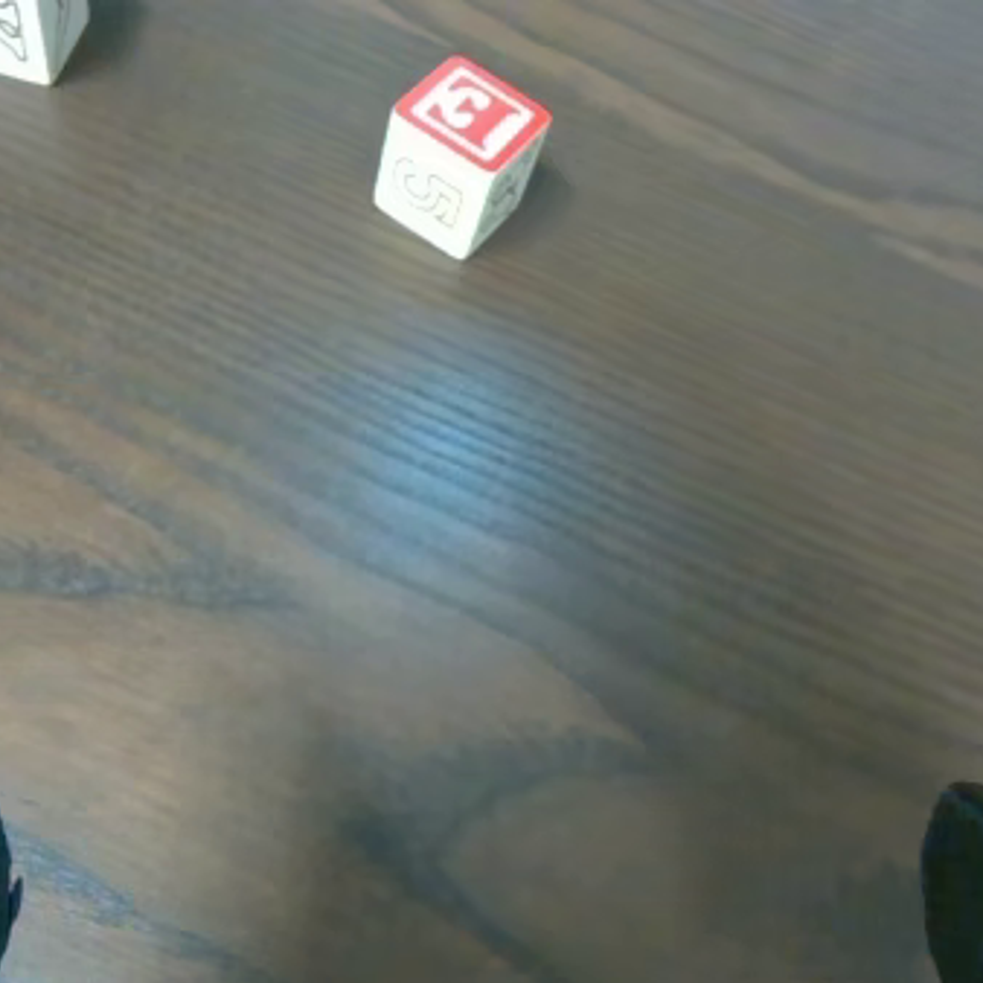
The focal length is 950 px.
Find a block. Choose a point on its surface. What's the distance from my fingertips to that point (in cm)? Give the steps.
Where the fingertips would meet: at (448, 866), depth ~ 9.5 cm
Block: at (469, 129), depth ~ 22.1 cm
Forward = object depth - fingertip depth = 22.1 - 9.5 = 12.6 cm
Right of the fingertips ~ 0.5 cm
Down from the fingertips ~ -12.6 cm
Straight-line distance = sqrt(forward**2 + right**2 + down**2) = sqrt(12.6**2 + 0.5**2 + (-12.6)**2) = 17.8 cm
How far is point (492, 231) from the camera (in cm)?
24.8
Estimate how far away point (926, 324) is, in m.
0.270
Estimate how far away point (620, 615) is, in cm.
20.8
